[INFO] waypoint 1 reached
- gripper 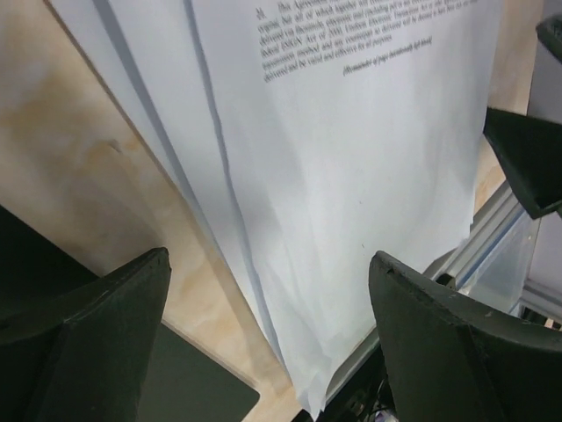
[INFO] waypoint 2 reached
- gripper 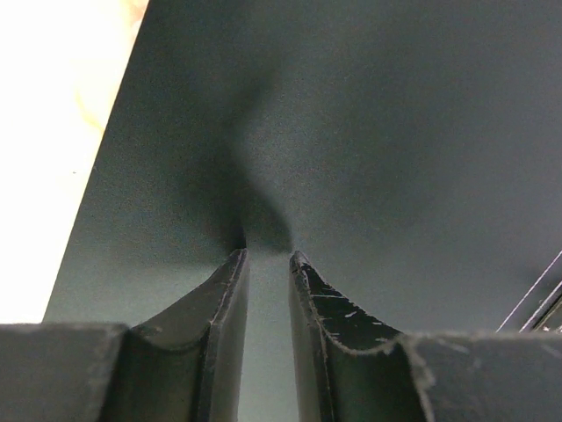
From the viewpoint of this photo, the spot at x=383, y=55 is 12.5 centimetres away.
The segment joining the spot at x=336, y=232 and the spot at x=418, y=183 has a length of 3.9 centimetres.
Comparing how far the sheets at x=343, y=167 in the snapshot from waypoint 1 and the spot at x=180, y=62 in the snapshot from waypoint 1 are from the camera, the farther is the sheets at x=343, y=167 in the snapshot from waypoint 1.
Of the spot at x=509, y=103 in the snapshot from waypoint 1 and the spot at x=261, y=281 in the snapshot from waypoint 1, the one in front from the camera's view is the spot at x=261, y=281 in the snapshot from waypoint 1.
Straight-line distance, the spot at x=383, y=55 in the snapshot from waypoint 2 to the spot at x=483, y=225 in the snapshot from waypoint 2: 10.1 centimetres.
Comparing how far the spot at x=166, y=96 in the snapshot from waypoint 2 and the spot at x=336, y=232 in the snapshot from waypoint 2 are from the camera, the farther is the spot at x=336, y=232 in the snapshot from waypoint 2.
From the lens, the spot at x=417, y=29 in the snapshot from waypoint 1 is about 20.0 centimetres away.
